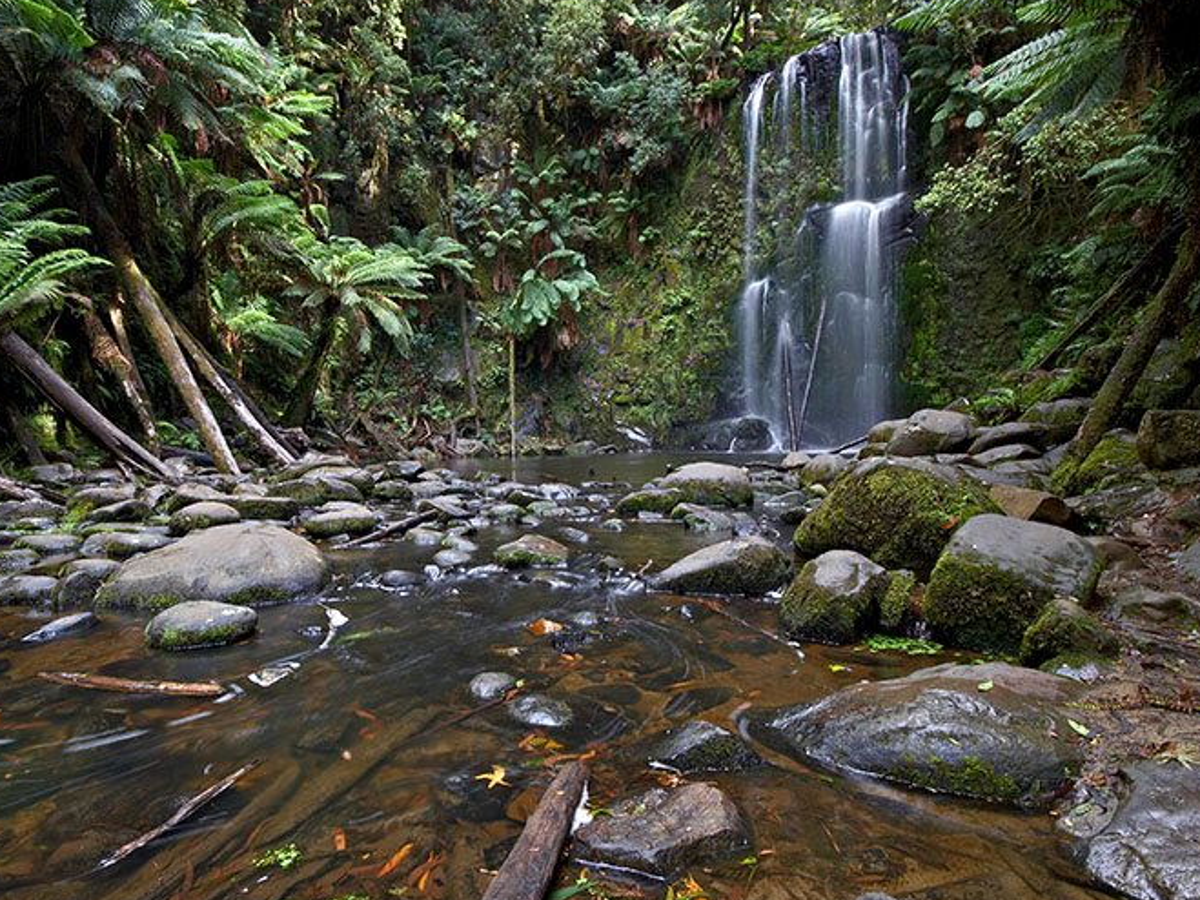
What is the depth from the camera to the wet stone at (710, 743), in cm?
185.4
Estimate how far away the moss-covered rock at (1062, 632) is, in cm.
229.7
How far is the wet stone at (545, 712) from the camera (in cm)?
220.4
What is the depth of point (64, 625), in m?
3.11
